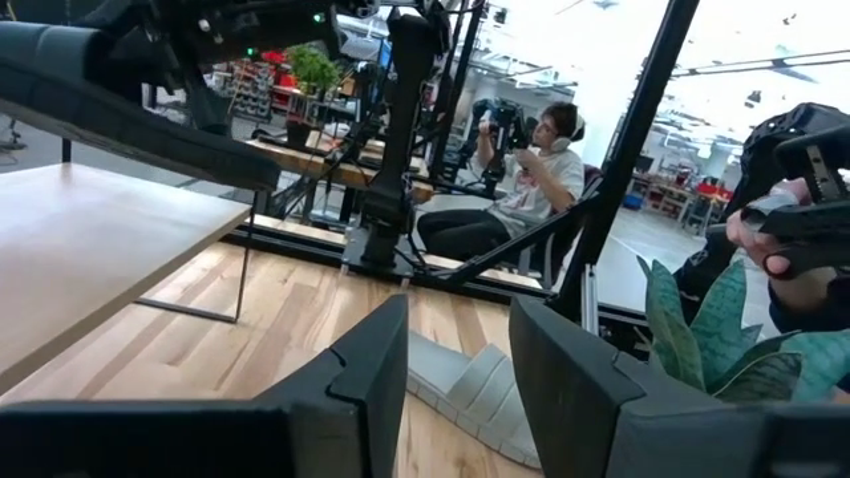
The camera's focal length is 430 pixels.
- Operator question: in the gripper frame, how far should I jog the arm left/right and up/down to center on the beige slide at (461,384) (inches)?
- Move 0.9 in right and 9.2 in down.
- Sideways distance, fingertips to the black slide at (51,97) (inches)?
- Estimate: 9.6 in left.
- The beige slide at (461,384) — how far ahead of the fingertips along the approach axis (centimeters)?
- 27.1 cm from the fingertips.
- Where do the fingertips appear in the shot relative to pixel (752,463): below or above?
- In the shot, the fingertips are above pixel (752,463).
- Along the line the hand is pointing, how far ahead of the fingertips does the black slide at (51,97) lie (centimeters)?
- About 18.0 cm along the axis.
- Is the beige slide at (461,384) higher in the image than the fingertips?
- No.
